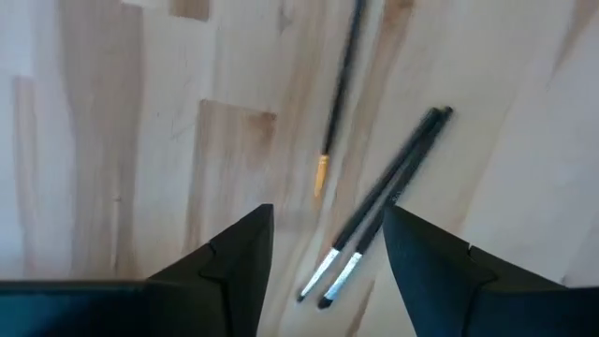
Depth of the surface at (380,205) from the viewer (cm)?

Roughly 19.0 centimeters.

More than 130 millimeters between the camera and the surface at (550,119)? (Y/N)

Y

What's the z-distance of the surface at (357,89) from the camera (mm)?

Somewhere near 170 millimeters.

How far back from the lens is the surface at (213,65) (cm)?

16.3 centimeters from the camera.

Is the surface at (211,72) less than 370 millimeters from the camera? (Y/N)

Y

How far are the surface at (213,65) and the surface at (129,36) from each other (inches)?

1.8 inches

